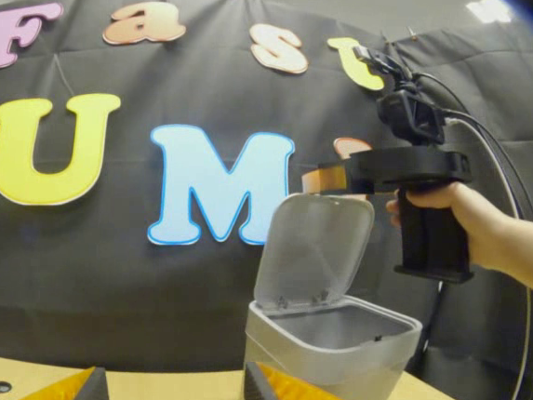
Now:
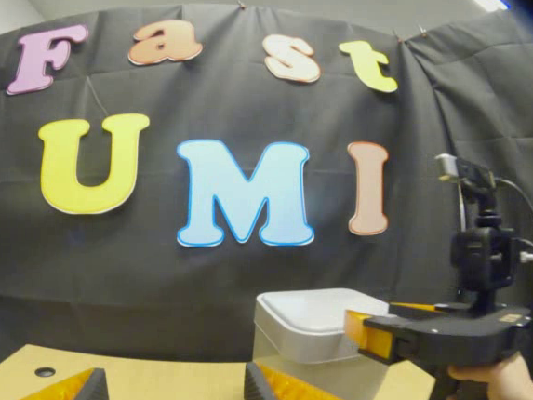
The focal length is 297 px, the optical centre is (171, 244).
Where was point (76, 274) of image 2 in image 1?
[30, 276]
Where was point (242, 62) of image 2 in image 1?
[227, 48]
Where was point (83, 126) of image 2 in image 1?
[45, 105]
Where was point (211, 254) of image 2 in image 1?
[186, 253]
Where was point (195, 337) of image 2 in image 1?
[167, 346]
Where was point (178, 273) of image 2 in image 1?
[147, 274]
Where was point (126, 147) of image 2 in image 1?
[93, 130]
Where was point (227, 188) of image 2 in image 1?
[205, 180]
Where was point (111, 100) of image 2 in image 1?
[79, 80]
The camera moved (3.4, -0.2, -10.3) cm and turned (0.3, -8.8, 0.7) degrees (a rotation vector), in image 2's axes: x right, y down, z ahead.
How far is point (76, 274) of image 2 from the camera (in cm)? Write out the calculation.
Match in image 1: (30, 276)
Lens distortion: too large to triangulate
Estimated depth ≈ 81.6 cm
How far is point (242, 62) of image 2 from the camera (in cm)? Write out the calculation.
Match in image 1: (227, 48)
Lens distortion: too large to triangulate
Estimated depth ≈ 75.5 cm
